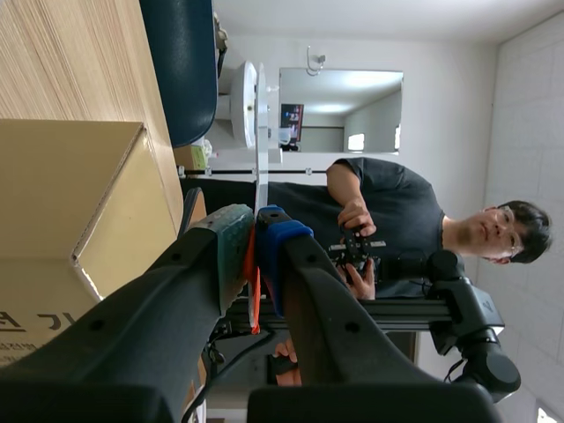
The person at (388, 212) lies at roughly 108.3 cm from the camera.
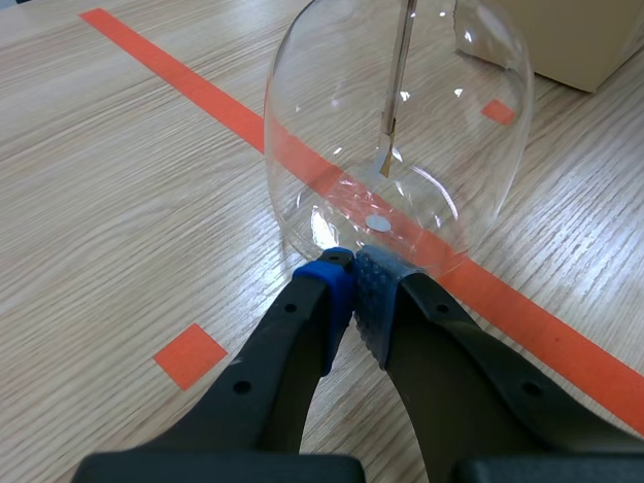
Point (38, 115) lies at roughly 25.0 cm from the camera.
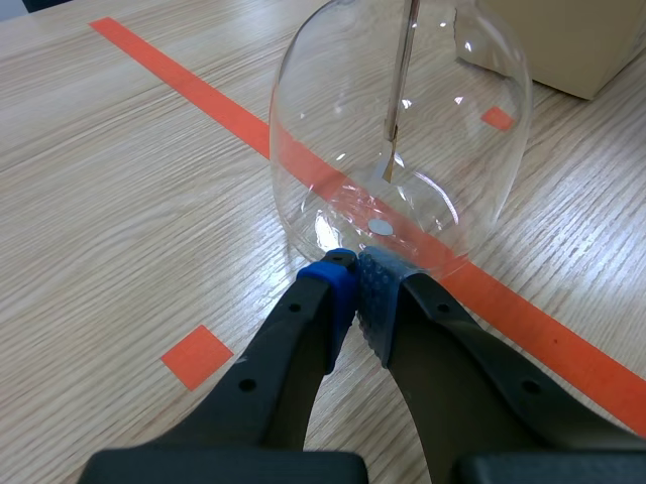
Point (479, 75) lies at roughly 26.6 cm from the camera.
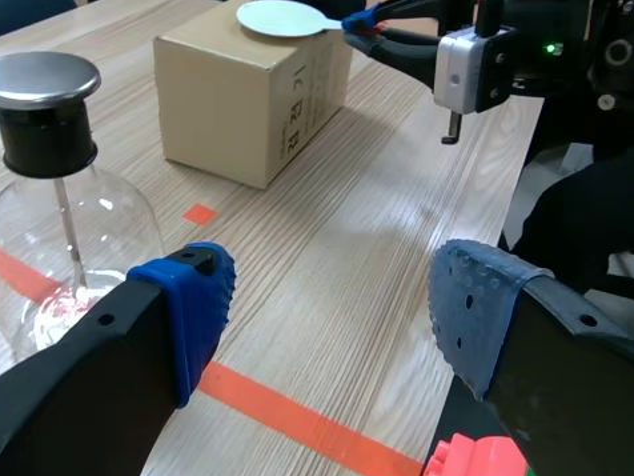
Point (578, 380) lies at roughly 9.1 cm from the camera.
